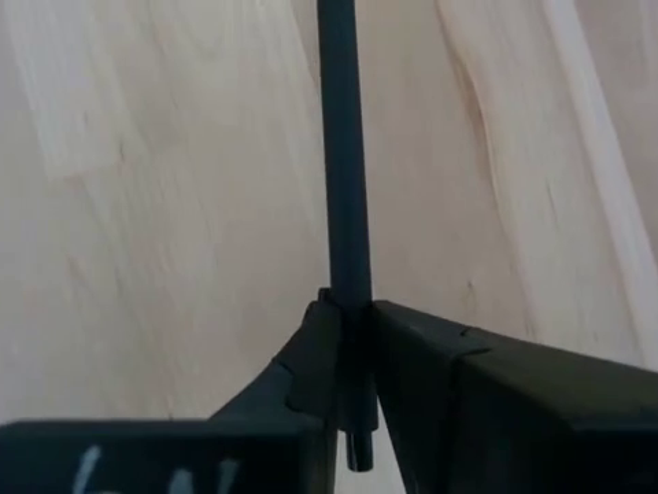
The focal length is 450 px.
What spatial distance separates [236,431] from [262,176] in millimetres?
125

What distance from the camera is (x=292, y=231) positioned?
152mm

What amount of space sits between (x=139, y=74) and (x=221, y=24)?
0.109 feet

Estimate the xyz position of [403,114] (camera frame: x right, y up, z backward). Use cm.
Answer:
(2.6, 4.6, -15.5)

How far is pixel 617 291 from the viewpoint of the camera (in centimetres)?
15.7

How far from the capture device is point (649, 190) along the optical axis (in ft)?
0.52

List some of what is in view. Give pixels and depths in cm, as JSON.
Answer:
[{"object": "thin dark stick", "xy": [342, 165], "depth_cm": 10.5}, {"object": "short stub", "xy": [351, 450], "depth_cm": 10.0}]

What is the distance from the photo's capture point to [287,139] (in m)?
0.15

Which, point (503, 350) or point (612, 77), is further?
point (612, 77)

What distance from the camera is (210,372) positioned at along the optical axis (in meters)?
0.15

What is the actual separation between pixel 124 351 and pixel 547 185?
0.15m

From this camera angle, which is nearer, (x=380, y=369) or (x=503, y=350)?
(x=503, y=350)

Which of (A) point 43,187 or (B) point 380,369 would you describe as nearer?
(B) point 380,369

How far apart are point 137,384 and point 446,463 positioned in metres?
0.12

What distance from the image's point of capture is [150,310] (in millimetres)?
148

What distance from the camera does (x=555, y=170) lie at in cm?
15.8

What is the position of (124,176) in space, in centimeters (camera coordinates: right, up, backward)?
(-7.0, 2.4, -14.9)

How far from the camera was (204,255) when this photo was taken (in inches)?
5.90
